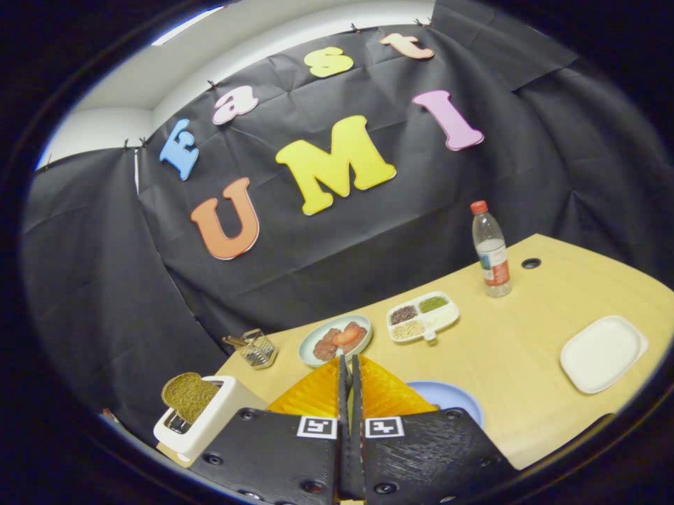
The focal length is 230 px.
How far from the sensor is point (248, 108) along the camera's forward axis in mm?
730

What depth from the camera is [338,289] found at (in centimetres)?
81.2

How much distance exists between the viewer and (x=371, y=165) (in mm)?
731

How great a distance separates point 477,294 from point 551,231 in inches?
25.44

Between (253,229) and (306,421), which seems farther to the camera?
(253,229)

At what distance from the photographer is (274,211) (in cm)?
80.6

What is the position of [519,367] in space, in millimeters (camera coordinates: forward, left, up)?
(200, -257, -192)

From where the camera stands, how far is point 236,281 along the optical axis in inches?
33.65

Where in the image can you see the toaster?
(202, 420)

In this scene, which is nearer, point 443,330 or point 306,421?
point 306,421

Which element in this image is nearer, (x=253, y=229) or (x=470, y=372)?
(x=470, y=372)

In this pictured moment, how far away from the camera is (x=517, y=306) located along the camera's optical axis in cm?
33.6

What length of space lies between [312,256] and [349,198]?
10.54 inches

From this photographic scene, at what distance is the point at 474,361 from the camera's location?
273 millimetres

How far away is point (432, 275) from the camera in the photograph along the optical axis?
767 millimetres

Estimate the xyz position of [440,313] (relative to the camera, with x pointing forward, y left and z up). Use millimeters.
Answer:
(451, -229, -156)

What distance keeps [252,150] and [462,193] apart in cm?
82.8

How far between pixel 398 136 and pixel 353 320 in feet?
2.380
